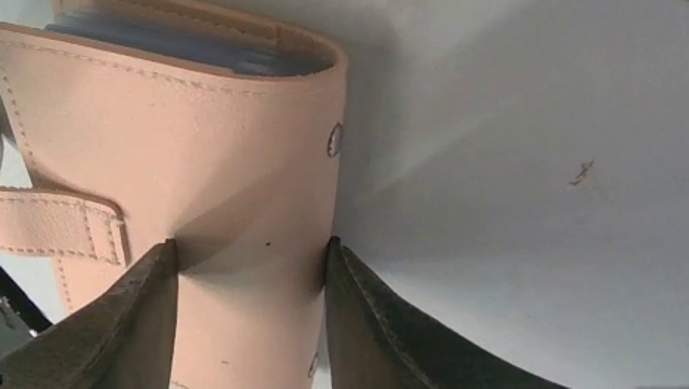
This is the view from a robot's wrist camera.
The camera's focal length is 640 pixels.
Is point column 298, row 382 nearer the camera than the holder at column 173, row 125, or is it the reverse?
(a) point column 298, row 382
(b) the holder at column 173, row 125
b
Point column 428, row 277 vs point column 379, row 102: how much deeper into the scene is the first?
21 mm
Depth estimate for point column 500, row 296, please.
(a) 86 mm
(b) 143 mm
b
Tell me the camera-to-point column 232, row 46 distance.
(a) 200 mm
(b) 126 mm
b
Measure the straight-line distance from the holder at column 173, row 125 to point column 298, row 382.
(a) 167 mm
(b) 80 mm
b
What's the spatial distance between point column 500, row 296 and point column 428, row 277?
16 mm
